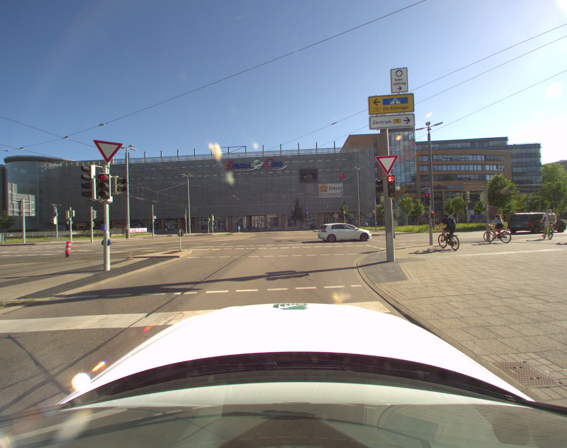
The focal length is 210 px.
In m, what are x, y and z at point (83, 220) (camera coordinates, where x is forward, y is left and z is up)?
(66.09, 63.43, 0.68)

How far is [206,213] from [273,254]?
58758mm

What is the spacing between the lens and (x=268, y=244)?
1499 cm

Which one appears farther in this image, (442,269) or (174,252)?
(174,252)

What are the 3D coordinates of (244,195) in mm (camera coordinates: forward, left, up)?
(63589, 12961, 7940)

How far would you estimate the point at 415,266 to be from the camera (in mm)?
6703

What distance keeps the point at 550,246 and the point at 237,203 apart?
6102 cm

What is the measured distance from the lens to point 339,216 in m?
53.9

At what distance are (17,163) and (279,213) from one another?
274ft

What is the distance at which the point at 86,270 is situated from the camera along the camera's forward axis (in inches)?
283

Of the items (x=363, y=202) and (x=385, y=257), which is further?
(x=363, y=202)

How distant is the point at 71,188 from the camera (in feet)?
223

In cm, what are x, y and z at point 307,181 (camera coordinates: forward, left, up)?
(6219, -589, 1209)

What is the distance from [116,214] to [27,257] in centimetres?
6656

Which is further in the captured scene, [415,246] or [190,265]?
[415,246]

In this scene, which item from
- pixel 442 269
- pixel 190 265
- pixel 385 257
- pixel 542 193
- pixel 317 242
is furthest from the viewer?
pixel 542 193

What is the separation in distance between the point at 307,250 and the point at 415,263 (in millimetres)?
5628

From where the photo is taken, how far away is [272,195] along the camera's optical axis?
6321 cm

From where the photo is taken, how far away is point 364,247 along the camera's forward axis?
1291 cm

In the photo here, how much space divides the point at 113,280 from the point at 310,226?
58.3 m

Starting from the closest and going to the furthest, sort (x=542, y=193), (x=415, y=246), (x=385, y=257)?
(x=385, y=257) < (x=415, y=246) < (x=542, y=193)

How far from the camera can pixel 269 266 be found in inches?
306

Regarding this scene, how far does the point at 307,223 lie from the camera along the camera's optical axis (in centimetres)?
6305
